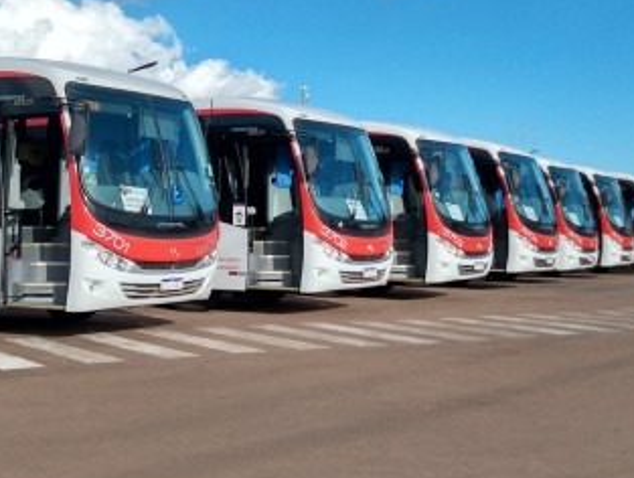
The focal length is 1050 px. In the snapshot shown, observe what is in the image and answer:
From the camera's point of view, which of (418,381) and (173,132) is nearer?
(418,381)

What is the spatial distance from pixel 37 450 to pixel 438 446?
9.72ft

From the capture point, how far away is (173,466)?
7.14 m

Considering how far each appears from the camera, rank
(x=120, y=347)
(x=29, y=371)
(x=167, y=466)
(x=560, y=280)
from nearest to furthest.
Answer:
(x=167, y=466) → (x=29, y=371) → (x=120, y=347) → (x=560, y=280)

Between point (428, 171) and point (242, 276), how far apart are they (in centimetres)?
592

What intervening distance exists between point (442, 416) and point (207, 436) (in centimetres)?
228

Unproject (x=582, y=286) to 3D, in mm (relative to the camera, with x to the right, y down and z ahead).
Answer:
(6789, 1180, 28205)

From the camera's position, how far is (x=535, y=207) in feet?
90.0

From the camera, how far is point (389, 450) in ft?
26.1

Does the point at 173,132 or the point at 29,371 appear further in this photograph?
the point at 173,132

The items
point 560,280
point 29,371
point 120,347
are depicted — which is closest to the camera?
point 29,371

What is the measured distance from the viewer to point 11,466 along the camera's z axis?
6.98m

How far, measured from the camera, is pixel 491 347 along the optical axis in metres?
14.2

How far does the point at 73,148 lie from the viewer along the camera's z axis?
39.2 ft

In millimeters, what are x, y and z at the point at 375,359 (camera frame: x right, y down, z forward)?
(669, 1396, 12617)

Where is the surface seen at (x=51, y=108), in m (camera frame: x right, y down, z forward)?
(-3.18, -1.56, 12.31)

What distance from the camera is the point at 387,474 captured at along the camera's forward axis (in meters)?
7.23

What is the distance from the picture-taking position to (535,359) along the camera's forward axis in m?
13.2

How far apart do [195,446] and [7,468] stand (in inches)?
55.7

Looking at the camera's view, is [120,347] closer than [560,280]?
Yes

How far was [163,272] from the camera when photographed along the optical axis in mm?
13023

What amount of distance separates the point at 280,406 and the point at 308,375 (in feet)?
5.84

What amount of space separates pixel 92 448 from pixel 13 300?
541 centimetres
